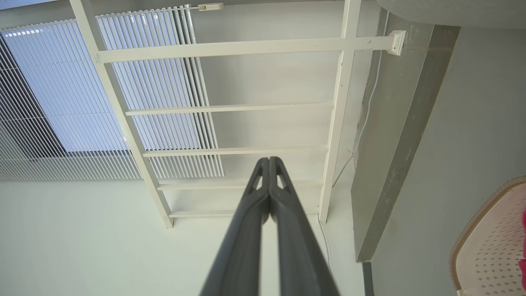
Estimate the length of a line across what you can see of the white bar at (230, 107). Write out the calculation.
Actual span ≈ 82.2 cm
Endpoints: (125, 112), (332, 103)
Span in pixels = √((332 − 125)² + (112 − 103)²) = 207 px
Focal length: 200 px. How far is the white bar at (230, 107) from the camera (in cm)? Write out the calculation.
Depth = focal length × actual span ÷ span in pixels = 200 × 82.2 ÷ 207 = 79.4 cm
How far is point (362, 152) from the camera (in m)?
0.95
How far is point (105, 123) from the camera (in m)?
1.11
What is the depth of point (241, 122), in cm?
107.3
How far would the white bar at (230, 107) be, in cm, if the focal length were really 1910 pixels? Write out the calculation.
Depth = focal length × actual span ÷ span in pixels = 1910 × 82.2 ÷ 207 = 758.5 cm
